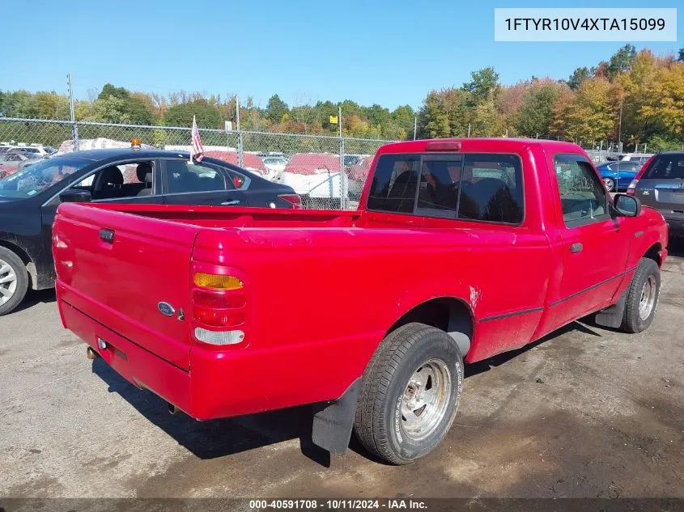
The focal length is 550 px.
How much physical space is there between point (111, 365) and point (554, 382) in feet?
10.6

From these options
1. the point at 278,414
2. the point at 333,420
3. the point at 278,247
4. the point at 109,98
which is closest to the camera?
the point at 278,247

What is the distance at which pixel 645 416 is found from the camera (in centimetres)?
376

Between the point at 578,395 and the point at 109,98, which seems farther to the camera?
the point at 109,98

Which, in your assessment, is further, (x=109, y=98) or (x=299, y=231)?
(x=109, y=98)

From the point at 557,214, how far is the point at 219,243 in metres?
2.56

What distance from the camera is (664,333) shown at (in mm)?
5535

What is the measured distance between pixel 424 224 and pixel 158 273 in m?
2.35

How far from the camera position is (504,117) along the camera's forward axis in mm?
71312

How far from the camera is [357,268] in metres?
2.51

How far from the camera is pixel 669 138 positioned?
2077 inches

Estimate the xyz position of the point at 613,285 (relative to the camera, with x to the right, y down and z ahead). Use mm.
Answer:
(2338, 250, 4715)

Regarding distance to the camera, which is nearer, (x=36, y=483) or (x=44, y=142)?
(x=36, y=483)

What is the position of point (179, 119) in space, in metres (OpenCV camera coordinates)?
(-15.20, -12.78, 51.25)

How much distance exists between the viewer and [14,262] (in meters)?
5.58

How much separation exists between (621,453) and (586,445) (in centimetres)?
19

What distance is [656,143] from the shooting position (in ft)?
171

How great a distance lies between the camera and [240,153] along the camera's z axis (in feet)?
36.0

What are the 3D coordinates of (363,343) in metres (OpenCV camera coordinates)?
(0.11, 0.42, 2.64)

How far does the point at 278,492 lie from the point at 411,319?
3.98 feet

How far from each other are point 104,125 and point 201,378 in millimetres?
8367

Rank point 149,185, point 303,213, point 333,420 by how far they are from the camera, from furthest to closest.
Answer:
point 149,185 > point 303,213 > point 333,420

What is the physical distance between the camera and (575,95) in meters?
62.9
